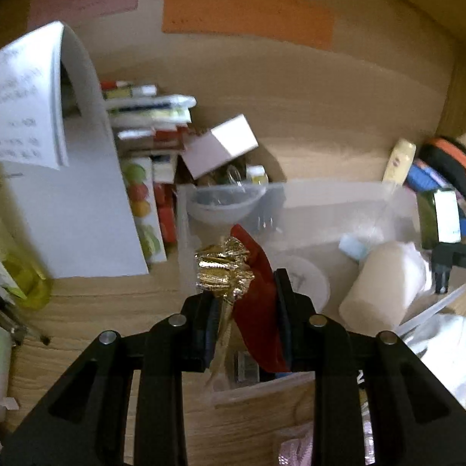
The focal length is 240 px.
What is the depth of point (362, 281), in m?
0.16
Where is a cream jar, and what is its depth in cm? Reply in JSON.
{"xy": [382, 287], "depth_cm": 15.0}
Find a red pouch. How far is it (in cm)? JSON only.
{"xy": [257, 302], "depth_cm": 9.0}
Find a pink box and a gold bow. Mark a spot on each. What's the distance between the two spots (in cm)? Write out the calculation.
Pink box: at (222, 146), depth ≈ 21.3 cm
Gold bow: at (224, 272), depth ≈ 9.6 cm
Offset across the image ≈ 9.1 cm
Depth offset = 21.3 − 9.6 = 11.7 cm
Distance = √(offset across the image² + depth offset²) = √(9.1² + 11.7²) = 14.8 cm
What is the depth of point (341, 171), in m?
0.37
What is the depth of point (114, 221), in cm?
16.6
